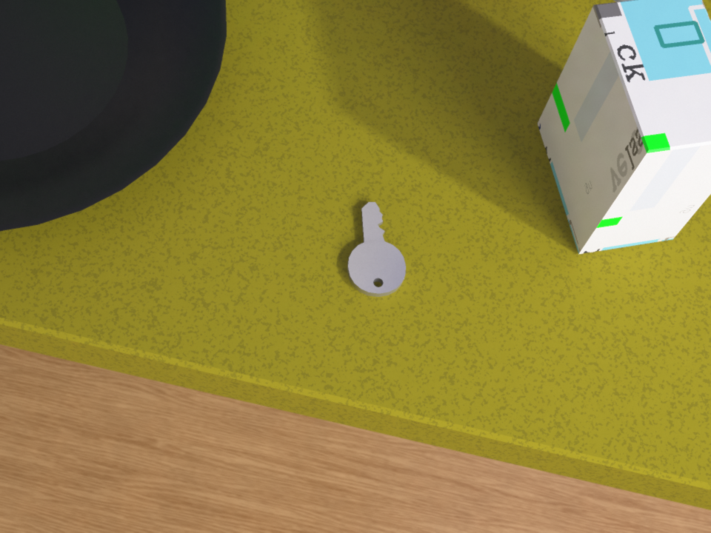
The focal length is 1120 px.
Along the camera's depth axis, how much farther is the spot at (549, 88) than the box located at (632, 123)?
10.3 centimeters

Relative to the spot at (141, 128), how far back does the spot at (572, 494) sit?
94.8 centimeters

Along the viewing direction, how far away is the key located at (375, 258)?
45.8 centimeters

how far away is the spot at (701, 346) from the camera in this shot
46.1 centimeters

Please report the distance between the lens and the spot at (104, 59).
48.3 centimeters

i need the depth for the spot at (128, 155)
44.9 centimeters

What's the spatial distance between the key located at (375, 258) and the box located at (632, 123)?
11.7 centimeters

